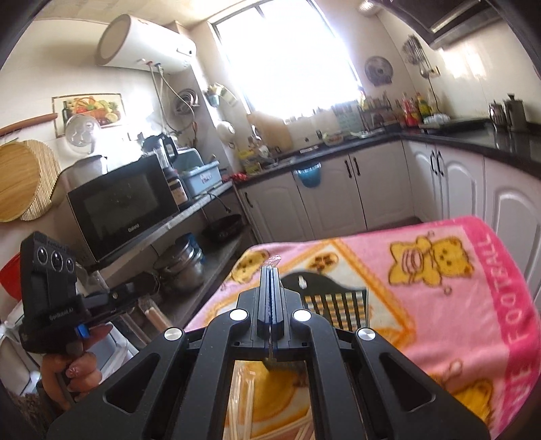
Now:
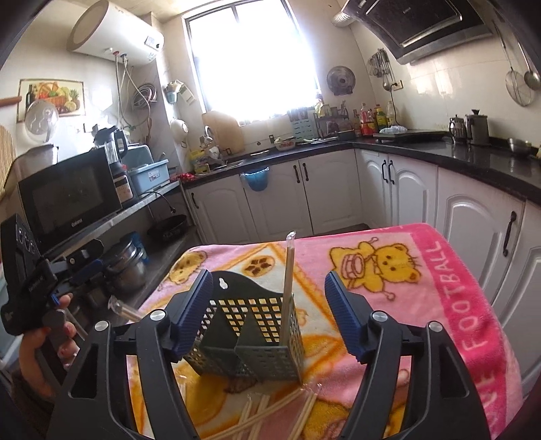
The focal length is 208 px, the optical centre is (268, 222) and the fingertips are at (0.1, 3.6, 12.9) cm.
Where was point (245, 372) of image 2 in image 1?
[315, 366]
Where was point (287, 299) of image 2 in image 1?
[365, 294]
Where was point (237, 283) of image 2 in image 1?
[316, 282]
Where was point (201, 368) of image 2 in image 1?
[270, 364]
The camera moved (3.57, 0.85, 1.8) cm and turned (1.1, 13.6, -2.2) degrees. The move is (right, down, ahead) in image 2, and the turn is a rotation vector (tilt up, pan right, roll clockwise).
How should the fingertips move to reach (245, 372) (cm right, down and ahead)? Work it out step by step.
Same point in image 1: (315, 366)
Lens distortion: too large to triangulate
Estimated depth ≈ 23.2 cm
Right of the camera ≈ -3.1 cm
Down from the camera ≈ 20.6 cm
From the fingertips = (right, down, depth) − fingertips = (-3.1, 20.6, 23.2) − (0.1, 3.6, 12.9) = (-3.2, 17.0, 10.3) cm
Between the fingers? no
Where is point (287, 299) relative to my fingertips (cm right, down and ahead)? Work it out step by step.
Same point in image 1: (365, 294)
Lens distortion: too large to triangulate
Estimated depth ≈ 23.1 cm
Right of the camera ≈ 2.3 cm
Down from the camera ≈ 8.9 cm
From the fingertips = (right, down, depth) − fingertips = (2.3, 8.9, 23.1) − (0.1, 3.6, 12.9) = (2.2, 5.3, 10.2) cm
Between the fingers? no
